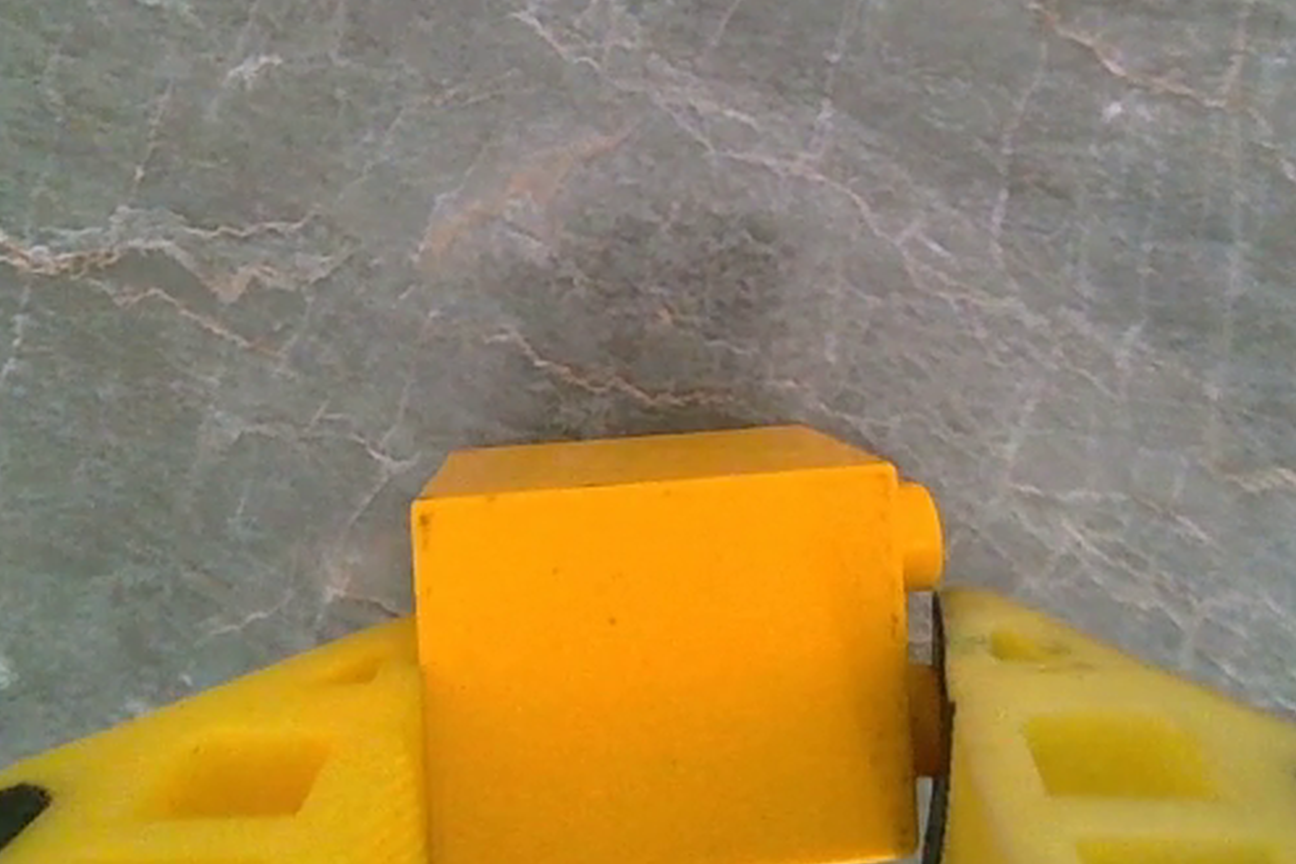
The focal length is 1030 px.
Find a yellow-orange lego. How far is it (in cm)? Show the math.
Pixel: (666, 619)
Opposite edges: (423, 681), (903, 647)
Apparent span = √((903 − 423)² + (681 − 647)²) = 481 px
True span ≈ 3.6 cm
Distance = focal length × true span ÷ apparent span = 1030 × 3.6 ÷ 481 = 7.7 cm
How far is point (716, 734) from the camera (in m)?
0.077
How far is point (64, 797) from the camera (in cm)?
6.2
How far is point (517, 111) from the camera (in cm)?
11.7
